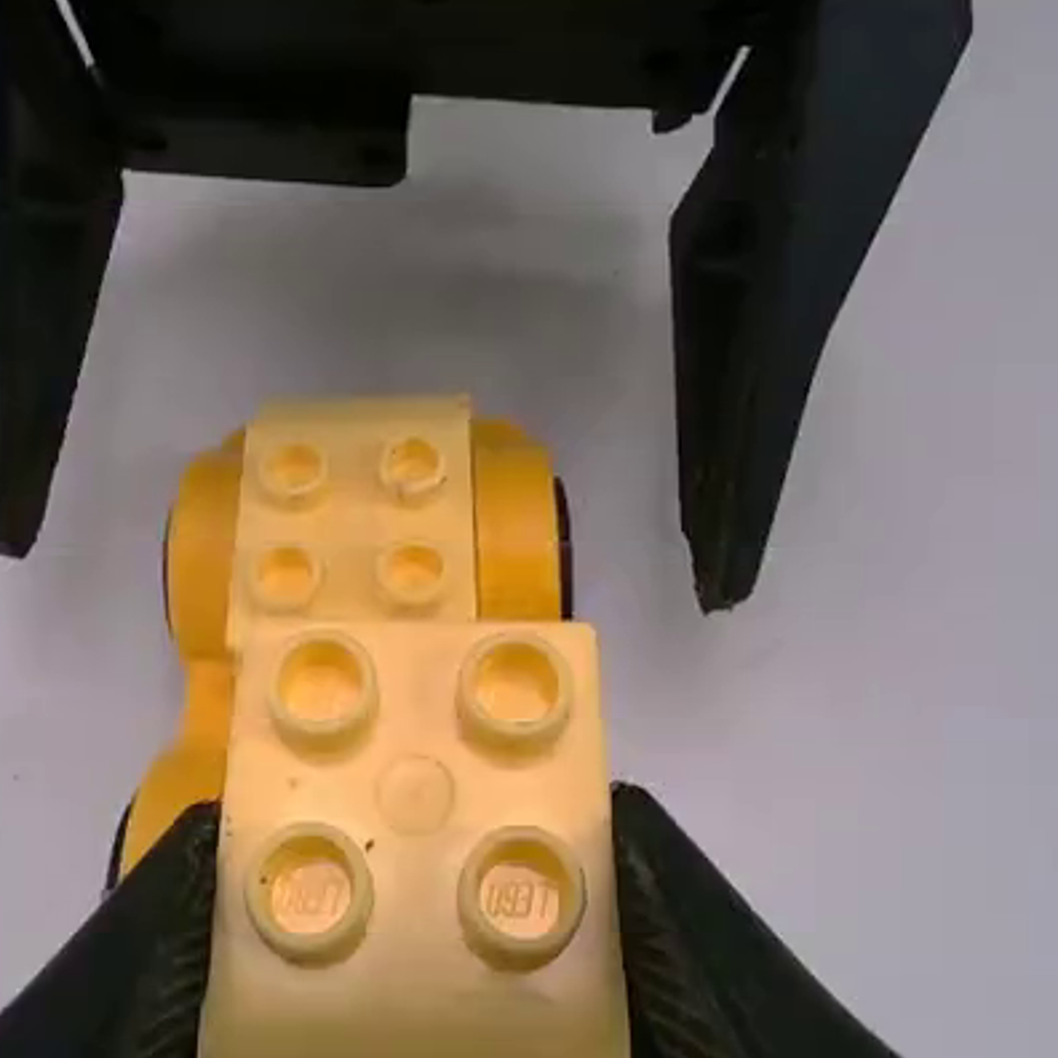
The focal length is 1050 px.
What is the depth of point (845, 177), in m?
0.125
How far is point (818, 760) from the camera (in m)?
0.159
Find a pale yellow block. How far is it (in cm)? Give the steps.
Position in the image: (402, 754)
Edges: (220, 862), (610, 862)
Size in pixels = 610 − 220 = 390 px
Real size ≈ 3.1 cm
Depth = focal length × real size / size in pixels = 1050 × 3.1 / 390 = 8.3 cm
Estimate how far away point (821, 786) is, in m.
0.157
